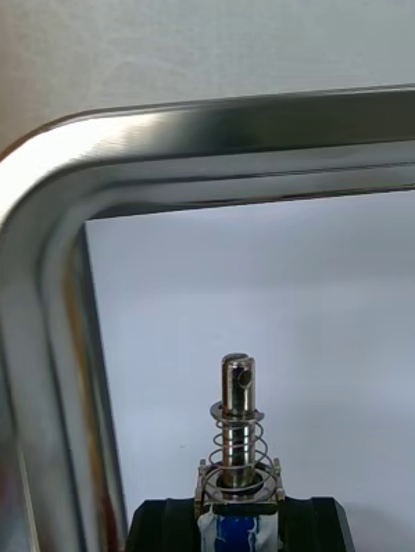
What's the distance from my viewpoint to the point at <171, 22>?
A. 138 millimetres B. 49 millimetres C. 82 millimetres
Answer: A.
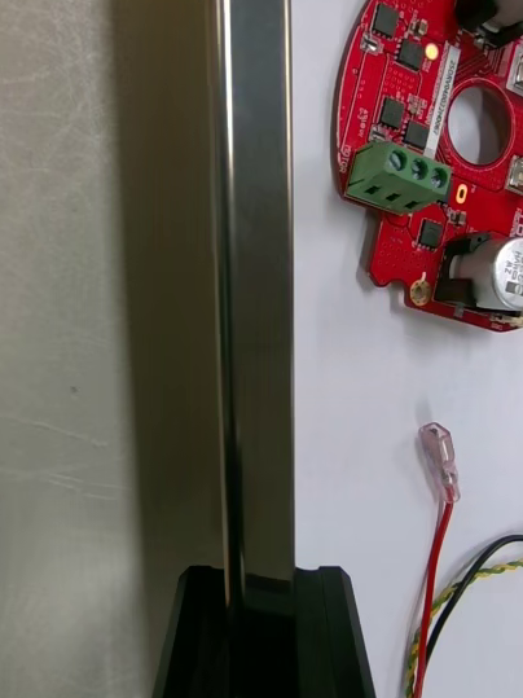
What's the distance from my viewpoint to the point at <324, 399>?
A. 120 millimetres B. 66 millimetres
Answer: A.
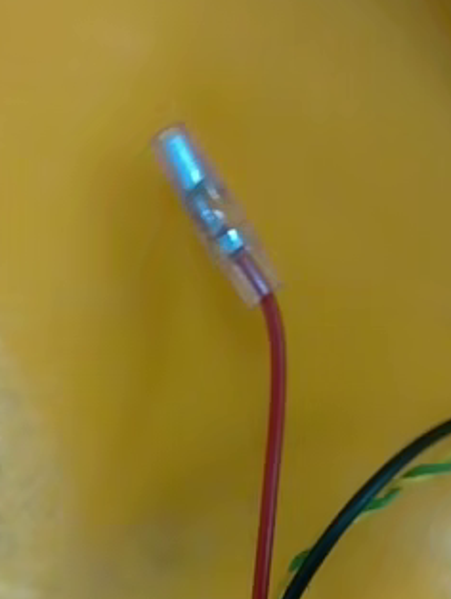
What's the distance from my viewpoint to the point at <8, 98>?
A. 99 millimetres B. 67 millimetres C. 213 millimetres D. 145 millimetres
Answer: A.
